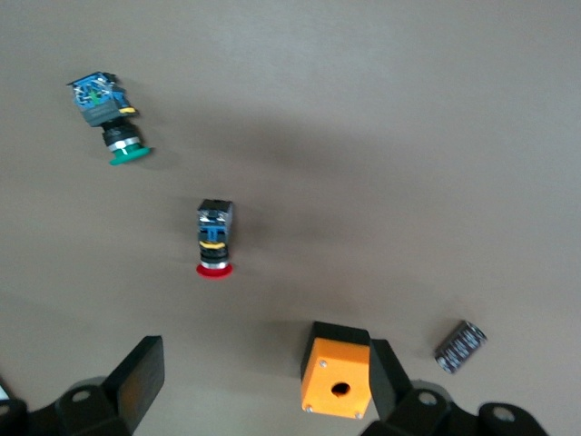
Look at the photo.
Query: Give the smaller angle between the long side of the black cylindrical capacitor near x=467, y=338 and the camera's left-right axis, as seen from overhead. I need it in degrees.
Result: 53
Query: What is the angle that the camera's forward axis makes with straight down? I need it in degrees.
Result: 21
